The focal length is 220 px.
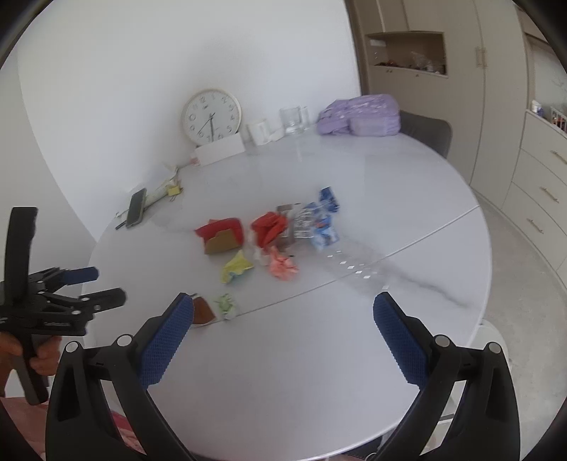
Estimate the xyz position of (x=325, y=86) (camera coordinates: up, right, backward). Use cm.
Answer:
(68.8, 20.0, -84.1)

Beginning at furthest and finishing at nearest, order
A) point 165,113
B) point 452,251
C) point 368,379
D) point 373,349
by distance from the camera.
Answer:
point 165,113 > point 452,251 > point 373,349 > point 368,379

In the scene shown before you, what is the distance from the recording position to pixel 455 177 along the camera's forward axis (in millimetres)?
455

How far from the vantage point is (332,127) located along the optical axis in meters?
0.74

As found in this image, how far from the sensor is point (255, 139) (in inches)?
32.33

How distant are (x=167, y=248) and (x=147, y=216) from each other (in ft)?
0.79

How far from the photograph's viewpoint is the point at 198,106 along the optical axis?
73.3 centimetres

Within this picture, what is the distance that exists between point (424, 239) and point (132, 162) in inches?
43.00

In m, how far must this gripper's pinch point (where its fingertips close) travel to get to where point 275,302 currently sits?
0.21

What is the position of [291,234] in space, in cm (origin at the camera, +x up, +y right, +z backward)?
(-0.2, 1.4, -35.9)

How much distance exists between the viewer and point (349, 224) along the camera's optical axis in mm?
417

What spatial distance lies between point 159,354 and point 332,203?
421 millimetres

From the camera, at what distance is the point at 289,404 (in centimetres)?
21.5

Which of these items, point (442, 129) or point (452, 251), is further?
point (442, 129)

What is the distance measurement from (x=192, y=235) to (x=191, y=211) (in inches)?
4.57

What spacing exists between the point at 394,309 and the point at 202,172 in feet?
2.67

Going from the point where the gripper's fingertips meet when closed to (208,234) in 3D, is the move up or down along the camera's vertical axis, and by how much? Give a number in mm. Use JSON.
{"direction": "up", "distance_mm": 35}

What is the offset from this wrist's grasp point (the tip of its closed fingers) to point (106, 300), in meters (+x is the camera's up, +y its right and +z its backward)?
(-0.024, -0.161, -0.013)

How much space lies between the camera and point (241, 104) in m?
0.80

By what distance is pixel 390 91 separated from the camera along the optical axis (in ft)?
6.14

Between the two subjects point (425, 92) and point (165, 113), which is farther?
point (425, 92)

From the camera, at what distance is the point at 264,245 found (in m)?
0.38

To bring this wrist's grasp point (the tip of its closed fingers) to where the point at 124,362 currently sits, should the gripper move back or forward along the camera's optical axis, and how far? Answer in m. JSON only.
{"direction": "back", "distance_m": 0.078}

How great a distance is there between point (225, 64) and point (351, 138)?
591mm

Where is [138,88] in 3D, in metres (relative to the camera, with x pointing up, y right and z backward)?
(0.590, -0.588, -0.593)

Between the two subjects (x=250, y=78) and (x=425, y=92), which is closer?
(x=250, y=78)

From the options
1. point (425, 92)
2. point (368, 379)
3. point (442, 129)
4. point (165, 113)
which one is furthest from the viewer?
point (425, 92)
